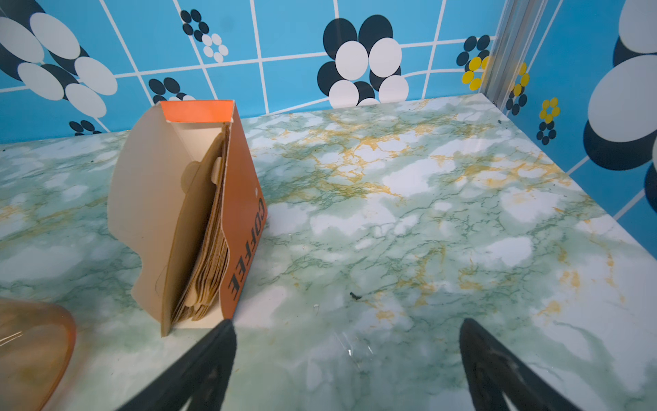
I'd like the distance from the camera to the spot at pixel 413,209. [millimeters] 234mm
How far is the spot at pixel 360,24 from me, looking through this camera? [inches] 14.0in
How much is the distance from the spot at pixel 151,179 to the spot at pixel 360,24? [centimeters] 34.8cm
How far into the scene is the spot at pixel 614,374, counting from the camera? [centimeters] 13.7cm
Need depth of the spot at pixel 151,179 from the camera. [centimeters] 15.6cm
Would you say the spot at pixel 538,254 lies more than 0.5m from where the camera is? no
